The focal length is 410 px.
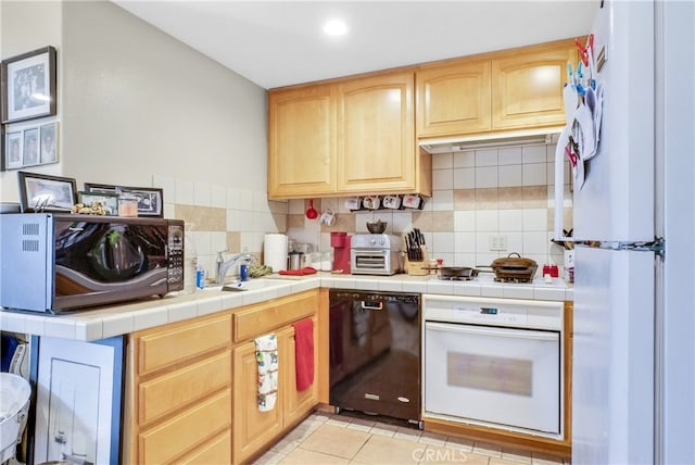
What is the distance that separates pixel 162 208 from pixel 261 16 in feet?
3.56

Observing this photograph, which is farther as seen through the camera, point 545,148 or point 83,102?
point 545,148

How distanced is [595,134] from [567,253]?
6.38ft

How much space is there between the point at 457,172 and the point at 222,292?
1.79 m

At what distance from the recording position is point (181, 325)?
5.27 ft

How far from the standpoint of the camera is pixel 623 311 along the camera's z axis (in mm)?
647

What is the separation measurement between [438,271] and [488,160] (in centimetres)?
83

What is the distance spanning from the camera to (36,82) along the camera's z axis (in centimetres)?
175

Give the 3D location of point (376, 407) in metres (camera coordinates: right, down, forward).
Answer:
(0.17, 1.06, 2.46)

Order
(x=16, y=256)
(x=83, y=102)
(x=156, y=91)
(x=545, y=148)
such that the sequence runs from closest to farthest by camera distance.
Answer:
(x=16, y=256)
(x=83, y=102)
(x=156, y=91)
(x=545, y=148)

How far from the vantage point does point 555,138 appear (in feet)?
7.96

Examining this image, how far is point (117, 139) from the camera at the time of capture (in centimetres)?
192

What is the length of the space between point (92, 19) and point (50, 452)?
70.4 inches

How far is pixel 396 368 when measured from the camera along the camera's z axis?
2393 millimetres

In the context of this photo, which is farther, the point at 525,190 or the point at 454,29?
the point at 525,190

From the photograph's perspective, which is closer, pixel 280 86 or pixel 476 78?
pixel 476 78

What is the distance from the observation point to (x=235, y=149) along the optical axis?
2729mm

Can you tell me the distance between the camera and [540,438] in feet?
6.98

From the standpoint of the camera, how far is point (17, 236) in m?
1.44

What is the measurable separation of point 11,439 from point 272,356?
3.32 ft

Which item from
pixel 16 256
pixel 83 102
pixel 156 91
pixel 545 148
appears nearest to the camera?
pixel 16 256

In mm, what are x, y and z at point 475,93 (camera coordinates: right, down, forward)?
(782, -849, 2496)

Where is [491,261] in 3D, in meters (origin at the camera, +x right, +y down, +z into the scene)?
(0.97, 0.19, 2.75)
